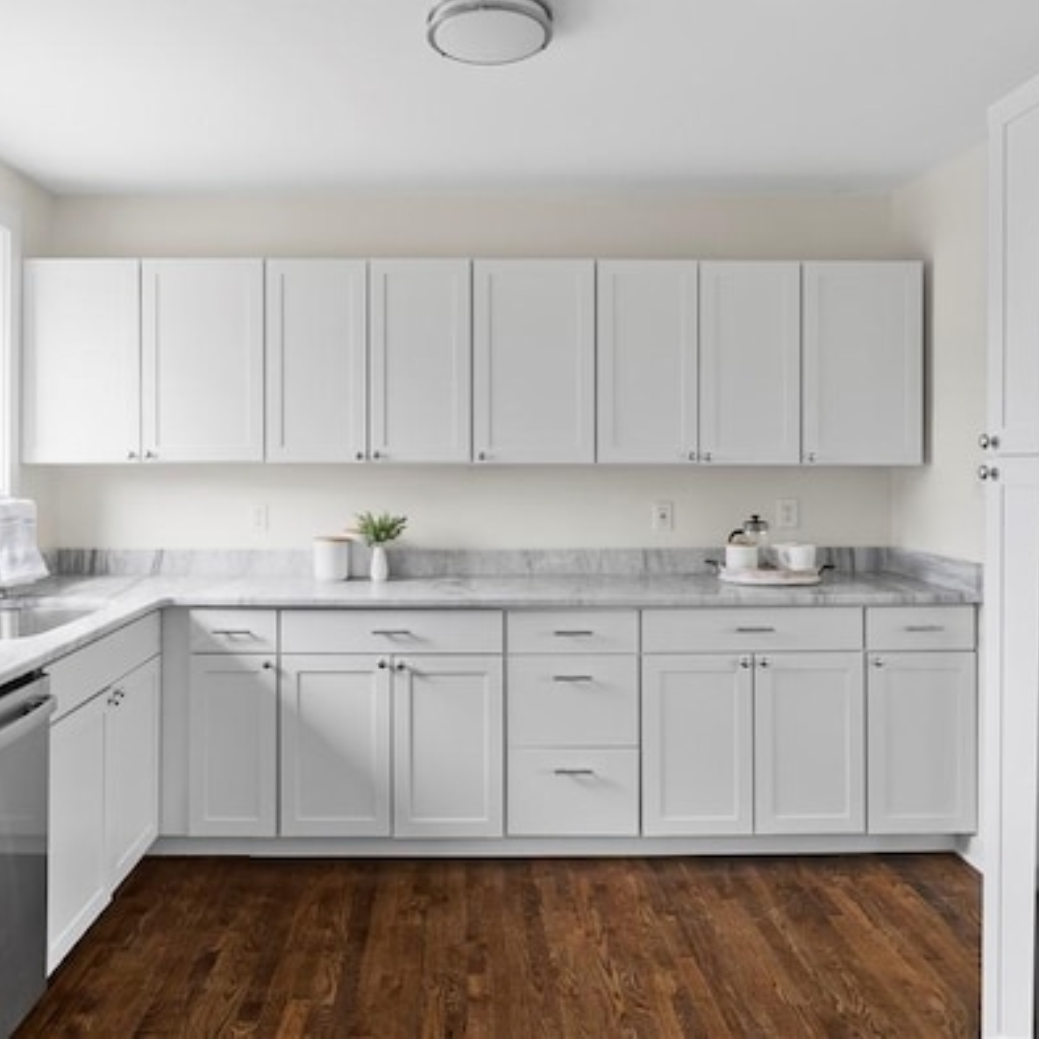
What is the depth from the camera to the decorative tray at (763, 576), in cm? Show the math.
Edge pixels: (717, 576), (821, 580)
Real span parallel to the image plane: about 38.5 cm
Apparent span = sqrt((821 - 717)^2 + (580 - 576)^2) = 104 px
Focal length: about 950 px
Depth = focal length * real span / apparent span = 950 * 38.5 / 104 = 351.7 cm
